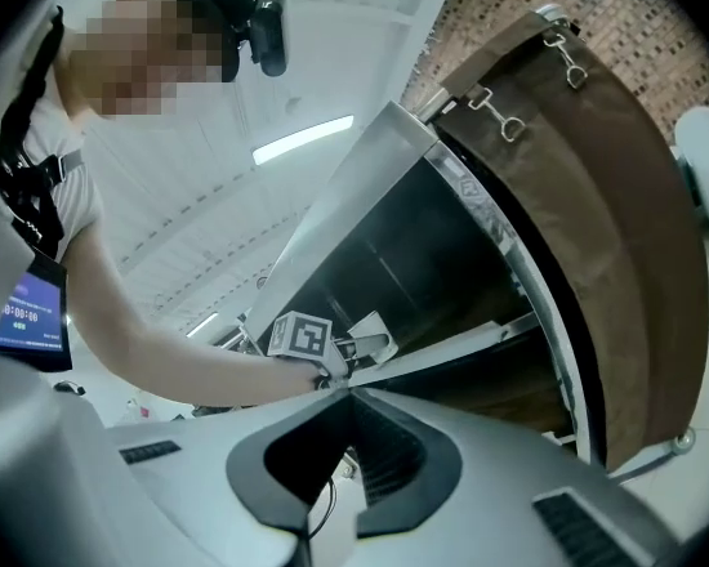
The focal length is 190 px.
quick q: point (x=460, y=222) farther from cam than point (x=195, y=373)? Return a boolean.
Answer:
true
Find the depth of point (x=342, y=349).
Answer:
approx. 29.8 cm
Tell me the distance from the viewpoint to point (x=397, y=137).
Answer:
approx. 19.1 cm
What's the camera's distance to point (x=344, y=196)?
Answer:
approx. 25.4 cm
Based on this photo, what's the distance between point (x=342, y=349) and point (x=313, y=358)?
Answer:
approx. 5.3 cm
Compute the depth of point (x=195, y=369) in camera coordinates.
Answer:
approx. 20.3 cm
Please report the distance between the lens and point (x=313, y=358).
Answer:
approx. 26.2 cm
